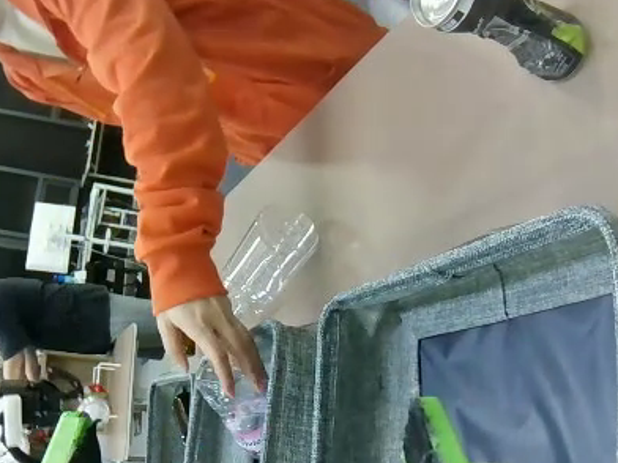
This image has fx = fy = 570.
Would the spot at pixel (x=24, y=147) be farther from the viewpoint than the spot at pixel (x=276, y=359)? Yes
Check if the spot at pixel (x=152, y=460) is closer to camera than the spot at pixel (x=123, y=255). Yes
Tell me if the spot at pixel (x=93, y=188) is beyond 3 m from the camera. Yes
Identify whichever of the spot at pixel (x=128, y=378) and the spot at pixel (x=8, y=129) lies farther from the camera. The spot at pixel (x=8, y=129)
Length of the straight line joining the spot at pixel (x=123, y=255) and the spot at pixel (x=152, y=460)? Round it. 4.5 m
